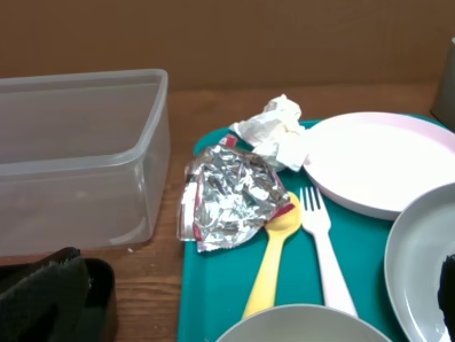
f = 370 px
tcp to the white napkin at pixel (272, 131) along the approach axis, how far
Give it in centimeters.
27.3 centimetres.
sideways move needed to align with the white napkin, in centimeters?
Right: 0.7 centimetres.
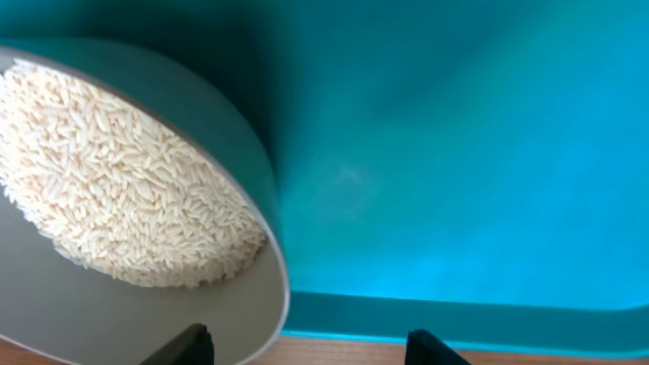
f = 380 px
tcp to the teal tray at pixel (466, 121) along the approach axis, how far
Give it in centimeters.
5.1 centimetres.
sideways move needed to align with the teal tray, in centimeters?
Right: 5.1 centimetres.
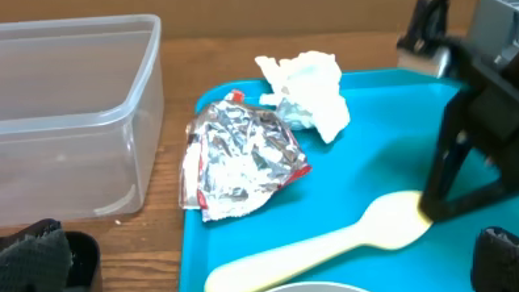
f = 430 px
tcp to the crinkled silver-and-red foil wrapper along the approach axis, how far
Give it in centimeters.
19.6 centimetres.
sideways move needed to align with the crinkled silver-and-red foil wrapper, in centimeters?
Left: 2.0 centimetres.
